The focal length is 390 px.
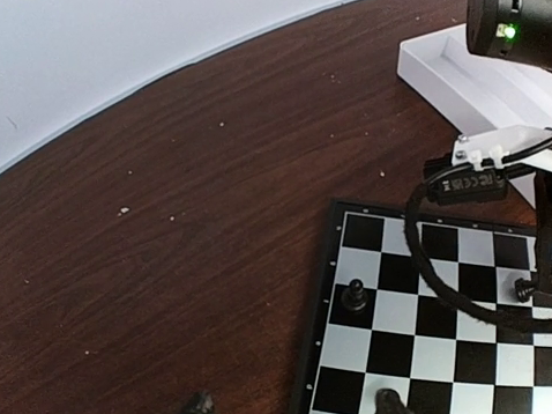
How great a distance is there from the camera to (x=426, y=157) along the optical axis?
0.361 metres

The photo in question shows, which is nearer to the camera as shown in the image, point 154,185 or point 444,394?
point 444,394

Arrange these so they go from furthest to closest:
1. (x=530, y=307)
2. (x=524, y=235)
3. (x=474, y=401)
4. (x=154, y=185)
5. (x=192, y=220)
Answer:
(x=154, y=185), (x=192, y=220), (x=524, y=235), (x=530, y=307), (x=474, y=401)

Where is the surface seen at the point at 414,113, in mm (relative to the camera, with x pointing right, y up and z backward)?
(149, 101, -395)

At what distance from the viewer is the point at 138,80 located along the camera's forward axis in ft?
1.606

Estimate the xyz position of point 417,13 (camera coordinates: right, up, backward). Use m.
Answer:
(0.213, 0.296, -0.516)

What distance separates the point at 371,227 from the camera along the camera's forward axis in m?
0.307

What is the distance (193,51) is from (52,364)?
426 mm

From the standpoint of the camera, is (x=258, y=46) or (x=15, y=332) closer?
(x=15, y=332)

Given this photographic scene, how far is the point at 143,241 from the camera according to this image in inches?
13.54

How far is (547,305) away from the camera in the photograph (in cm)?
24.8

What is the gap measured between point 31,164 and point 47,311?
21.0 cm

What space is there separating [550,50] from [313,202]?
9.32 inches

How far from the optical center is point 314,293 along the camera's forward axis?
28.3 centimetres

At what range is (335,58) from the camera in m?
0.463

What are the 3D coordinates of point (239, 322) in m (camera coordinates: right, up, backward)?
(-0.029, -0.089, -0.293)

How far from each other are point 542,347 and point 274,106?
0.352 metres

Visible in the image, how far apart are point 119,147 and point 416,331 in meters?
0.359

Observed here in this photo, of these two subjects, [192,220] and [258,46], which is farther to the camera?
[258,46]

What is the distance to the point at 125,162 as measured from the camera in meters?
0.403

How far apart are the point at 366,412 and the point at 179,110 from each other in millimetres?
368

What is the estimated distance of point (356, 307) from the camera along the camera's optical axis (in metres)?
0.269

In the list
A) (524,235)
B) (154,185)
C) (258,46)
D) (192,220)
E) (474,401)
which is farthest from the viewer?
(258,46)
